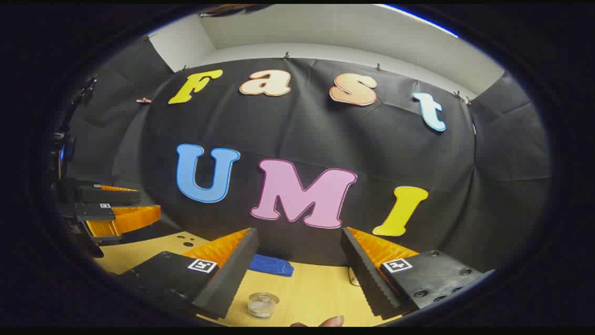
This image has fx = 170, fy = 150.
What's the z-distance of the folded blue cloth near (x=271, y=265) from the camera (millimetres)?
Estimated at 720 millimetres.
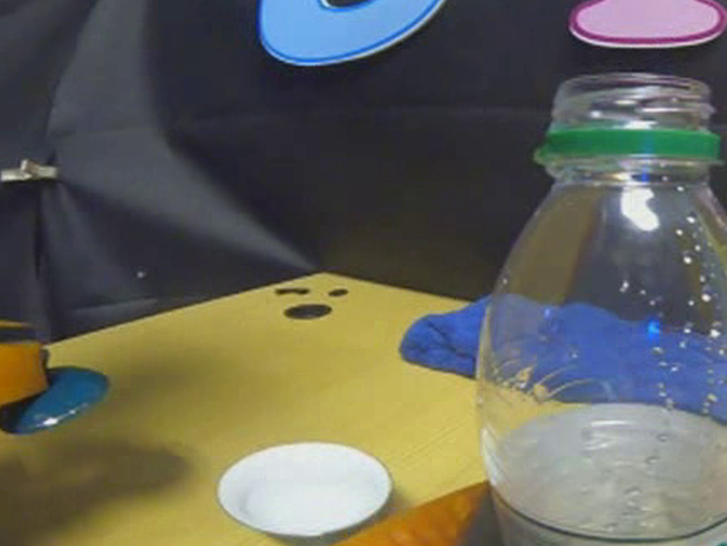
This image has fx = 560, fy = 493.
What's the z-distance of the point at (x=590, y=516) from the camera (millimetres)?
Estimated at 92 millimetres.
